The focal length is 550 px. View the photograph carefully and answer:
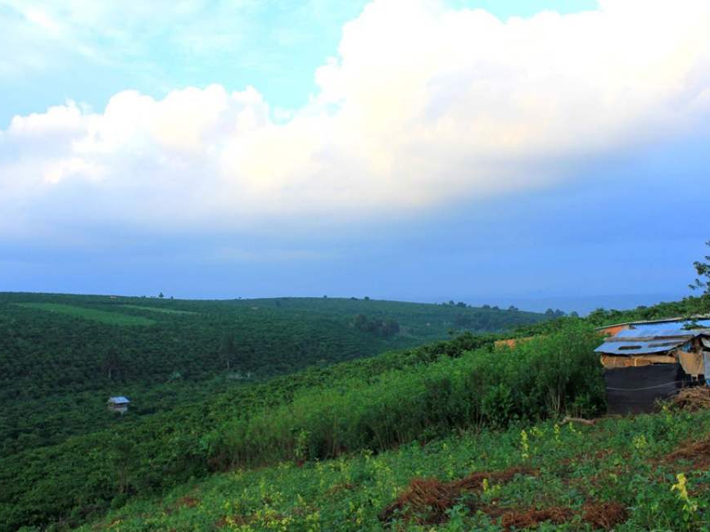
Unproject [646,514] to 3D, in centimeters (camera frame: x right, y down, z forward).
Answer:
(264, 226, 510)

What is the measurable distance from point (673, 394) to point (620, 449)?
4004 millimetres

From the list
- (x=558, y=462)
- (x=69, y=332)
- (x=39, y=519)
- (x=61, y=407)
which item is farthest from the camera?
(x=69, y=332)

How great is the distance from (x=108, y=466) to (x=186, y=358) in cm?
4806

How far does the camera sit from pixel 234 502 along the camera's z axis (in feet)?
34.4

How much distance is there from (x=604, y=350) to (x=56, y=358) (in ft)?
199

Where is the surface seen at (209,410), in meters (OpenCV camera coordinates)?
(-8.16, 8.10, 30.49)

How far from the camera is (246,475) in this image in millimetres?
15915

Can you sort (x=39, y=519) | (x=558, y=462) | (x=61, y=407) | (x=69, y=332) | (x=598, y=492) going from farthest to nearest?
(x=69, y=332) > (x=61, y=407) > (x=39, y=519) > (x=558, y=462) > (x=598, y=492)

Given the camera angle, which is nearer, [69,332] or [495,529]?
[495,529]

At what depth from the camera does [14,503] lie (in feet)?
64.7

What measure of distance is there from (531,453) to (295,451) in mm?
8988

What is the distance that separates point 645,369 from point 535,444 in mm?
3406

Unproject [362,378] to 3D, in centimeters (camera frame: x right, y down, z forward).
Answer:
(31, 489, 2390)

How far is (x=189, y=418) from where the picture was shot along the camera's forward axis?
94.0ft

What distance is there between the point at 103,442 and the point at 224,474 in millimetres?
12455

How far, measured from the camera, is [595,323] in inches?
819

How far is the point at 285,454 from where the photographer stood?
16.8 m

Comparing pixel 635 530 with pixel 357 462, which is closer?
pixel 635 530

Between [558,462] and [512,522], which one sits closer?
[512,522]

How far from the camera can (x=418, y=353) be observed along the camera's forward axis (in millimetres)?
27613

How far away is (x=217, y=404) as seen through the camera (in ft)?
103

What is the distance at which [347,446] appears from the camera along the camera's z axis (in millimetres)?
15345
